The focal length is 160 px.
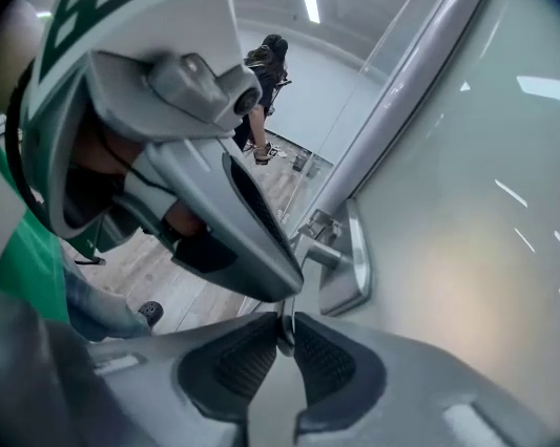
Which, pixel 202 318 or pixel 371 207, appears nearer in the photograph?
pixel 371 207

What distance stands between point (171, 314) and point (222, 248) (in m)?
1.05

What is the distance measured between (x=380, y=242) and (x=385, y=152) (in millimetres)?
130

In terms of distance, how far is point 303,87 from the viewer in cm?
330.3

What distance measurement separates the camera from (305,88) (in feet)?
10.84

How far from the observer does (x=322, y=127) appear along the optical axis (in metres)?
3.70

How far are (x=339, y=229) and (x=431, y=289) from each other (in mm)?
124

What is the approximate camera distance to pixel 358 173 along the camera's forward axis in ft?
0.68

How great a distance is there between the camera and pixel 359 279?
4.80 inches

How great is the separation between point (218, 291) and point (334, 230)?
3.413 ft

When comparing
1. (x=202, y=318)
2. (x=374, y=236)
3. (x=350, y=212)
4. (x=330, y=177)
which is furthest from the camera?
(x=202, y=318)

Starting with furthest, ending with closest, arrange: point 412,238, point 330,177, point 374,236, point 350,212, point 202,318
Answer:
point 202,318 → point 330,177 → point 350,212 → point 374,236 → point 412,238

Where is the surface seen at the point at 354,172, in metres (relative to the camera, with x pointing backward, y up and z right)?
(-0.209, 0.074, 0.106)

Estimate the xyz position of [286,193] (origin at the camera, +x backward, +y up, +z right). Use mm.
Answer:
(-2239, 428, 88)

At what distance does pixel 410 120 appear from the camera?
0.14 meters

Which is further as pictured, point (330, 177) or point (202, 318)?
point (202, 318)

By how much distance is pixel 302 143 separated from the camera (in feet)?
13.41

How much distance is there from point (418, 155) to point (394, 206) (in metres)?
0.06

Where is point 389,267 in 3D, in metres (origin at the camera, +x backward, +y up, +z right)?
(-0.111, -0.035, 0.090)

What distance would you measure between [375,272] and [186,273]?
46.11 inches

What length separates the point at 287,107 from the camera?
12.011 feet

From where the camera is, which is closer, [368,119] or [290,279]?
[290,279]

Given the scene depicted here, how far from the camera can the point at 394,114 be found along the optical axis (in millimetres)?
150
